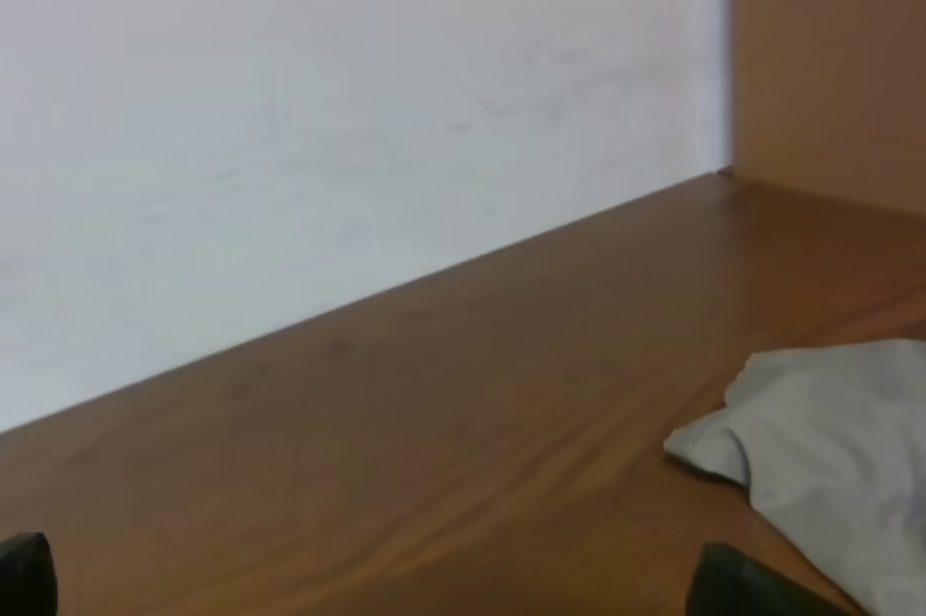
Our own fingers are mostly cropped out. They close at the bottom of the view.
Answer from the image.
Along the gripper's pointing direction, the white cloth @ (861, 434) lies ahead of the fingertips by 18 centimeters.
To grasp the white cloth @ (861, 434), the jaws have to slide right.
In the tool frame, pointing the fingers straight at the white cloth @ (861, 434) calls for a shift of 22 centimeters right and 8 centimeters down.
